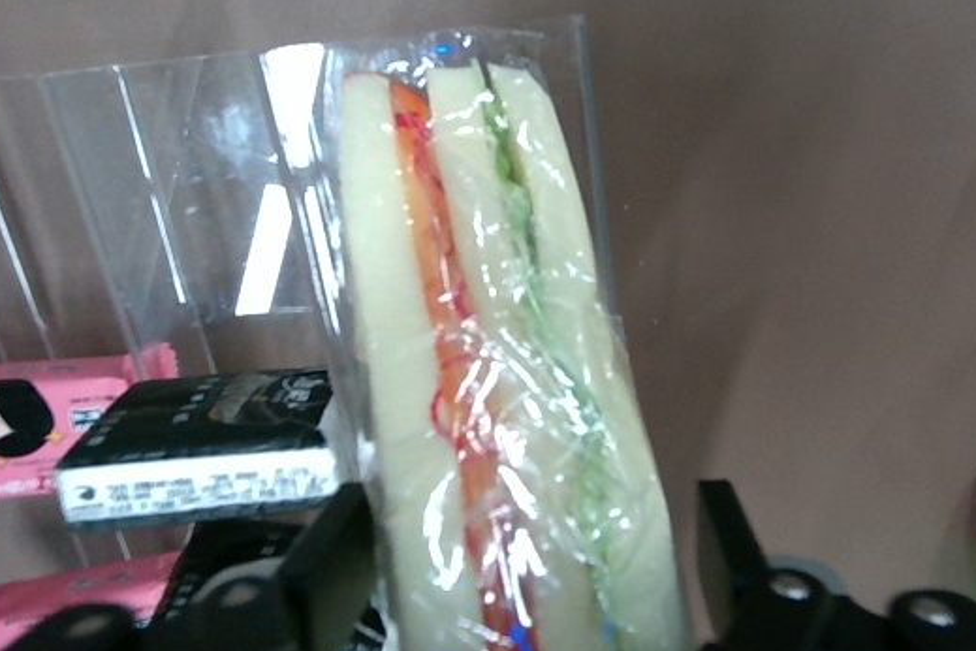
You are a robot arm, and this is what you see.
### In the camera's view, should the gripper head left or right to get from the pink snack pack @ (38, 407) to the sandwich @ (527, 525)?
right

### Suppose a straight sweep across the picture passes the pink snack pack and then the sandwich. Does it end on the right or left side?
right

